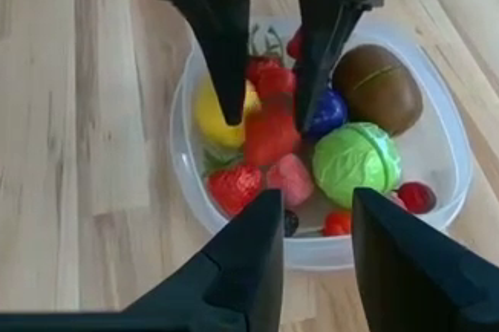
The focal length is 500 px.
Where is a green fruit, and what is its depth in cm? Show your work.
Location: (354, 158)
Opposite edges: (316, 178), (396, 146)
Span in pixels = sqrt((396 - 316)^2 + (178 - 146)^2) = 86 px
True span ≈ 5.0 cm
Distance from the camera = focal length * true span / span in pixels = 500 * 5.0 / 86 = 29.1 cm
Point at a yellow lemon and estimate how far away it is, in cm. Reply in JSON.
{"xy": [222, 135], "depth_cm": 30.3}
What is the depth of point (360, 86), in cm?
31.6
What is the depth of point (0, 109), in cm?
34.1
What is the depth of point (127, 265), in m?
0.28
